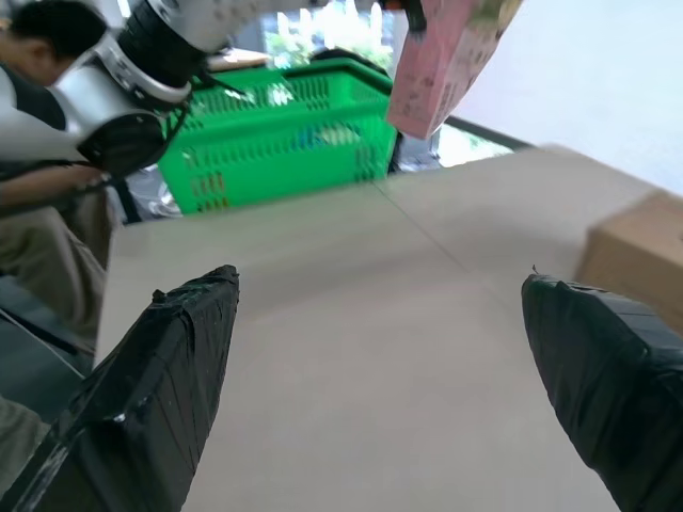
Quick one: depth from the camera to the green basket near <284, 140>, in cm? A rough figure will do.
59 cm.
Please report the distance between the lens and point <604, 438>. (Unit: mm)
70 mm.
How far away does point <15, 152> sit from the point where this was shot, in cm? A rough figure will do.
29 cm.
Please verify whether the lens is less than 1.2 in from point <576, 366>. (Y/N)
N.
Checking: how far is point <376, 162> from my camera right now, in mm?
671 mm.
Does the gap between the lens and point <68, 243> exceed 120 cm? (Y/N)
N.
